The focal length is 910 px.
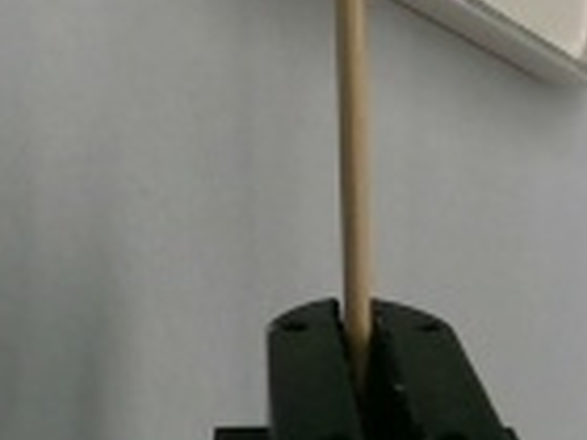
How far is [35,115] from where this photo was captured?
0.403 ft

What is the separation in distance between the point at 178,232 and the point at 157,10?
3.4cm

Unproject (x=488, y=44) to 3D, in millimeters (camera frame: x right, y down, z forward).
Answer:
(40, -36, 196)

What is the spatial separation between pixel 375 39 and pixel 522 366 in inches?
3.12

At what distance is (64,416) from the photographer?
0.120 meters

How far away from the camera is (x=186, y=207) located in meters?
0.139

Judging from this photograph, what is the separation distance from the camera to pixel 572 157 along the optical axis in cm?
22.8

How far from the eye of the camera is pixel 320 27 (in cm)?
16.7

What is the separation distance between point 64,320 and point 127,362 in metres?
0.012

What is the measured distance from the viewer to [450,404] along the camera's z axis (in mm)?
79

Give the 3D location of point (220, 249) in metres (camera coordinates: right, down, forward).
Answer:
(-0.012, 0.005, 0.143)

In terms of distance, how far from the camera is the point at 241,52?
0.498 ft

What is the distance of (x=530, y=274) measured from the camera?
0.682ft

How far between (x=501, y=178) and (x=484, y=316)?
3.2 cm

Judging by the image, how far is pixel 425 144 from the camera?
18.6cm

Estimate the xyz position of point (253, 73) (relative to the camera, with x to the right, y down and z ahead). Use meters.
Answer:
(-0.007, -0.024, 0.153)

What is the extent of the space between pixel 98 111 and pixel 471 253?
0.093m
